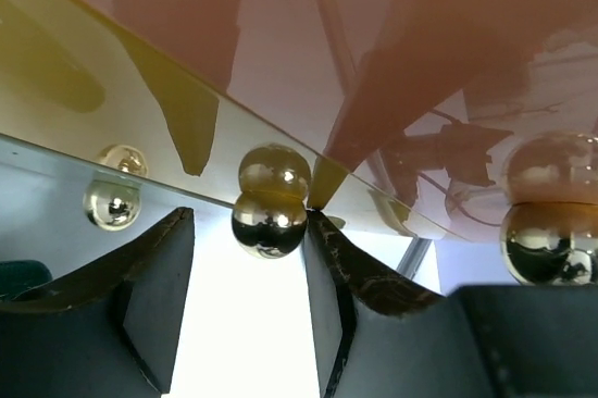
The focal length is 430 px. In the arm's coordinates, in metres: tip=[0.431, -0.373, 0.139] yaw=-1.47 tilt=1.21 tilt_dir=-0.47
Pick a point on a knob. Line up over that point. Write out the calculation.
Knob: at (270, 220)
Spot straight below the gripper: (69, 205)
Error right in the image ≈ -0.013 m (as if seen from straight overhead; perspective puts the point's pixel right of the landing spot)
Error up in the image ≈ 0.000 m
Image right, in the arm's axes = (cos(yaw), sin(yaw)) = (cos(-1.47), sin(-1.47)) = (0.101, -0.995)
Image up, in the arm's axes = (-sin(yaw), cos(yaw)) = (0.995, 0.101)
Move = error right · image right + error up · image up = -0.013 · (0.101, -0.995) + 0.000 · (0.995, 0.101) = (-0.001, 0.013) m
Target = tip + move = (0.431, -0.373) + (-0.001, 0.013) = (0.430, -0.360) m
Length of the move = √((-0.001)² + 0.013²) = 0.013 m
Lined up before moving (within 0.02 m)? 0.013 < 0.02, so yes
